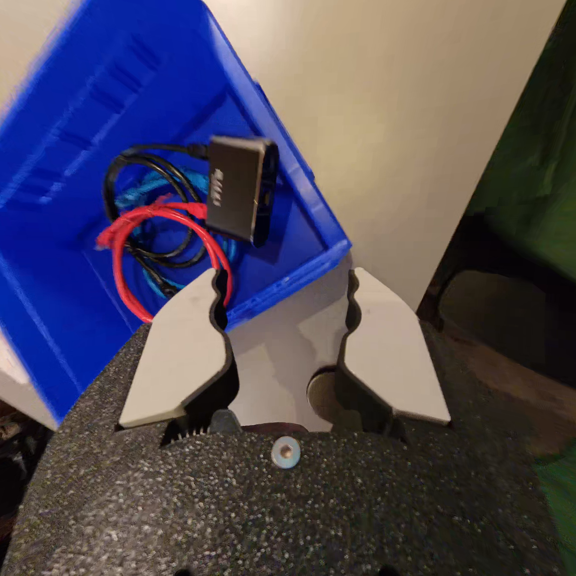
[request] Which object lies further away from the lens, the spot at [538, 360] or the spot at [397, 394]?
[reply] The spot at [538, 360].
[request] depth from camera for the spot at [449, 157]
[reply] About 0.198m.
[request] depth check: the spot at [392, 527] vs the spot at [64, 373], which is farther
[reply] The spot at [64, 373].
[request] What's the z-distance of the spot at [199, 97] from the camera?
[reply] About 0.221m.
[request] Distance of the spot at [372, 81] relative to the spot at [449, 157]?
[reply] About 0.090m.
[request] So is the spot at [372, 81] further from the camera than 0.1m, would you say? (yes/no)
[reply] Yes.
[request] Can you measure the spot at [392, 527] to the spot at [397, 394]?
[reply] About 0.029m.
